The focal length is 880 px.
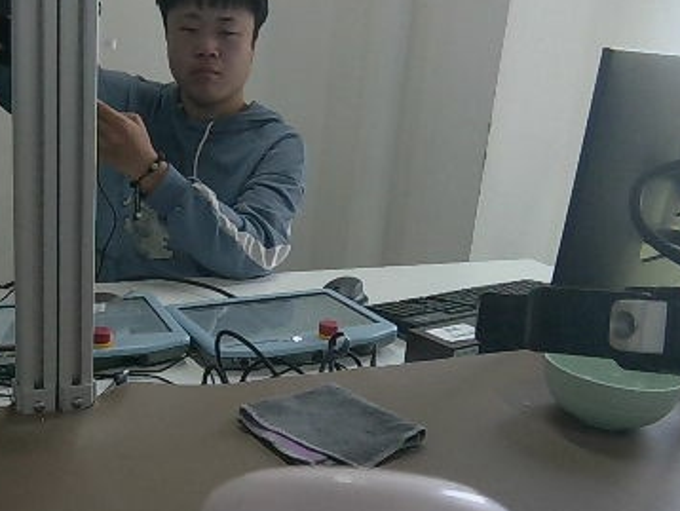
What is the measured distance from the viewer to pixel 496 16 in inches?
97.10

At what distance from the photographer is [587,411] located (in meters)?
0.832

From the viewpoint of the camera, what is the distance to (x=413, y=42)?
8.880 ft

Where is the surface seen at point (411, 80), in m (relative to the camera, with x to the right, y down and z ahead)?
(0.210, -0.520, 2.725)

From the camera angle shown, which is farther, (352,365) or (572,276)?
(352,365)

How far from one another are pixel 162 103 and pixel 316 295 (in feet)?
1.932

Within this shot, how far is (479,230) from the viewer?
2.614 metres

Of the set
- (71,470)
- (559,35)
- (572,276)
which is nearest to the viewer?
(71,470)

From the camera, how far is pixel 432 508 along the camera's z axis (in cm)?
13.5

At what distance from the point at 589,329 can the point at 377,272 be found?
4.678 feet

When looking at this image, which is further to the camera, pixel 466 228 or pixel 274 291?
pixel 466 228

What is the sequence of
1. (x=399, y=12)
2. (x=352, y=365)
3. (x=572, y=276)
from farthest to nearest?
(x=399, y=12) → (x=352, y=365) → (x=572, y=276)

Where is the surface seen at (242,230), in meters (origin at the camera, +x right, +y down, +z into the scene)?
(-0.173, -0.044, 1.566)

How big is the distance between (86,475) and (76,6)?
0.357 m

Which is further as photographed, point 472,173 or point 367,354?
point 472,173

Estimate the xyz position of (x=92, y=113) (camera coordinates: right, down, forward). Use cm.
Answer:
(-19.7, -11.3, 70.2)

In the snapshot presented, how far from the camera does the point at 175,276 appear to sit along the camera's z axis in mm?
1647

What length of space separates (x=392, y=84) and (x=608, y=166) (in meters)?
1.753

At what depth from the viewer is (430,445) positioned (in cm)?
76.9

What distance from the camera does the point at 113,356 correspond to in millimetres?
1107

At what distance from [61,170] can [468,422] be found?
429 mm

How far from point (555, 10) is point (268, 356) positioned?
1.717 m

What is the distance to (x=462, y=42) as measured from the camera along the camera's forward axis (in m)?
2.562
